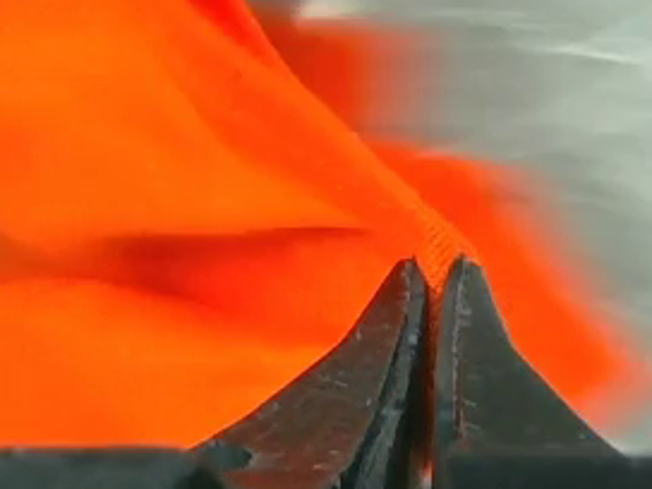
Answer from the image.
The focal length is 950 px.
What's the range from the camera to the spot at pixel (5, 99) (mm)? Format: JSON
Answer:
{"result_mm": 328}
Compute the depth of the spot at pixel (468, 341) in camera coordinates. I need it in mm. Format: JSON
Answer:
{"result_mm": 107}
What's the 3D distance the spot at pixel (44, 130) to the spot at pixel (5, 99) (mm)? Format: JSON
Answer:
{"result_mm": 16}
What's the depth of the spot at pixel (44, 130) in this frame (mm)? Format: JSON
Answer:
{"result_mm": 330}
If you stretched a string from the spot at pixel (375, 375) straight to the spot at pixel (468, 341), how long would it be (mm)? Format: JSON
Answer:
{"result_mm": 14}
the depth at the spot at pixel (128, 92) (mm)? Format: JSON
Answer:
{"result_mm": 321}
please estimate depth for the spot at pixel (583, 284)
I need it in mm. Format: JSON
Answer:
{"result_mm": 390}
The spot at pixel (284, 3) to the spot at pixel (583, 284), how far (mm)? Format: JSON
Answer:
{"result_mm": 172}
